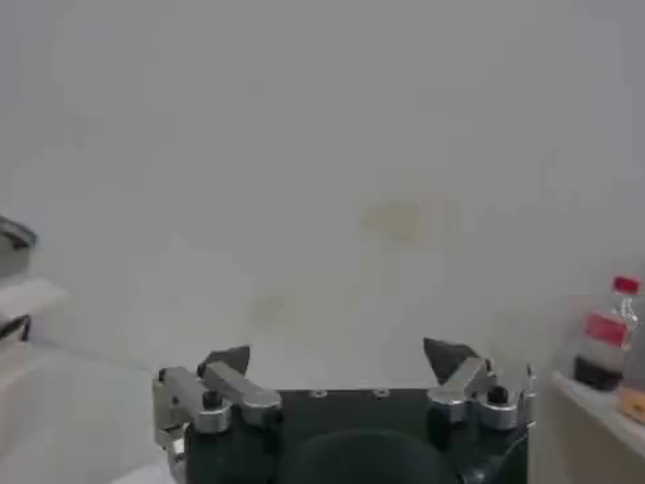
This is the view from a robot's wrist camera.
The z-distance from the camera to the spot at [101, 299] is 26 inches.
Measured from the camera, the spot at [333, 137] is 24 inches away.
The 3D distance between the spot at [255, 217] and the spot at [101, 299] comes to 11 inches.
